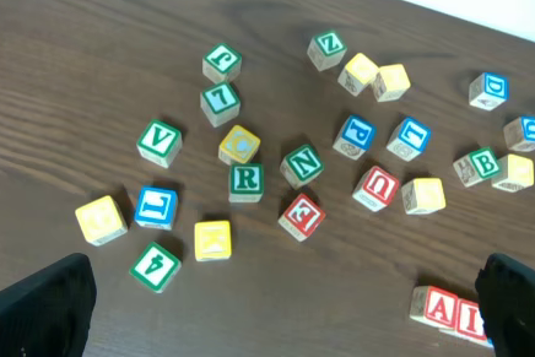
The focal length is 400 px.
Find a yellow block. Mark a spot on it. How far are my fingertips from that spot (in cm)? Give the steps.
Where the fingertips would meet: pixel (280, 277), depth ≈ 9.5 cm
Yellow block: pixel (211, 232), depth ≈ 34.5 cm
Forward = object depth - fingertip depth = 34.5 - 9.5 = 25.0 cm
Right of the fingertips ≈ -6.2 cm
Down from the fingertips ≈ 4.9 cm
Straight-line distance = sqrt(forward^2 + right^2 + down^2) = sqrt(25.0^2 + (-6.2)^2 + 4.9^2) = 26.2 cm
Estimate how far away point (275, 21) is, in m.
0.48
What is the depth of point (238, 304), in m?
0.35
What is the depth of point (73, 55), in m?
0.42
